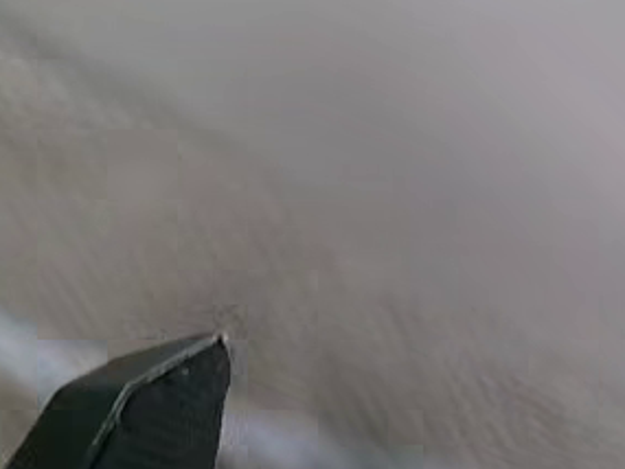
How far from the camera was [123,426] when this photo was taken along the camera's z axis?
2.96 inches

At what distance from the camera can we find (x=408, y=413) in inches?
5.92

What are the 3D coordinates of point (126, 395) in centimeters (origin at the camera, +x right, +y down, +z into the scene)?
(-1.6, 1.4, 7.8)

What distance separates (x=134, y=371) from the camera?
0.086 m

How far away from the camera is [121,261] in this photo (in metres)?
0.167

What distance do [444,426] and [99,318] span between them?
0.064m

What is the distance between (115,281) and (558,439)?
0.280 ft

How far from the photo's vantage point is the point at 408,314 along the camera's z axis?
0.161 metres

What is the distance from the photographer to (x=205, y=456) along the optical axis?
0.095 meters

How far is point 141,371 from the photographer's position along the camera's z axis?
86 mm

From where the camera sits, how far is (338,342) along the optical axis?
6.21 inches

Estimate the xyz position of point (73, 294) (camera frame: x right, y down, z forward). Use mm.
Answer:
(-43, 11, 163)

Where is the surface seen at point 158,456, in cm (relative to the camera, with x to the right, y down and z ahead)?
(-1.4, 2.1, 8.2)

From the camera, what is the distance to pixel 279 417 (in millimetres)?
150

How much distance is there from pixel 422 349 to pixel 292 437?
29 millimetres
